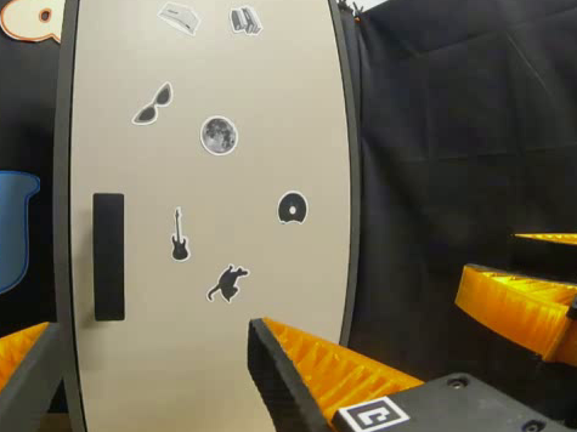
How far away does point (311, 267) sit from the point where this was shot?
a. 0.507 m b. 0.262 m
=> a. 0.507 m
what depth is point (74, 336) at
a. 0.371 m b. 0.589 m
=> a. 0.371 m
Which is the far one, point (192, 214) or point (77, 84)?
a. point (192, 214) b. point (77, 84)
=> a. point (192, 214)
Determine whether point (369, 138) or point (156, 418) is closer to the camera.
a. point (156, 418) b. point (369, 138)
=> a. point (156, 418)
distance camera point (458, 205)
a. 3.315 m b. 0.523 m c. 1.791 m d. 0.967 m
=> d. 0.967 m
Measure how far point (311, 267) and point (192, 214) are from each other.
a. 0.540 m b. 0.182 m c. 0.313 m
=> b. 0.182 m
